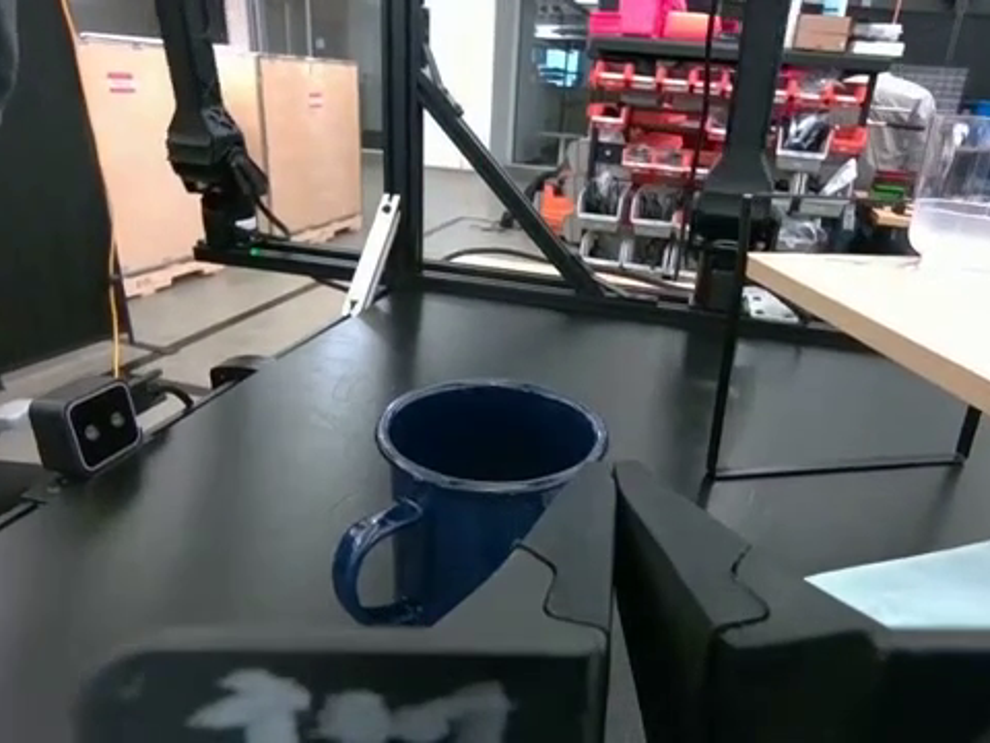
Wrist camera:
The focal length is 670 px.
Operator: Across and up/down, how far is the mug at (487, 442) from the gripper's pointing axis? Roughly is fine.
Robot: 4 centimeters left; 10 centimeters down
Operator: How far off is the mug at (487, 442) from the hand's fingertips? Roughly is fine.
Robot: Roughly 25 centimeters
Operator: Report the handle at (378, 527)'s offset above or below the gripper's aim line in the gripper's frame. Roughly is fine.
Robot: 9 centimeters down
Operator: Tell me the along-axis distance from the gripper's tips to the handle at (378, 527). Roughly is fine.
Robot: Roughly 13 centimeters
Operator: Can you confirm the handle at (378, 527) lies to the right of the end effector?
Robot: Nope
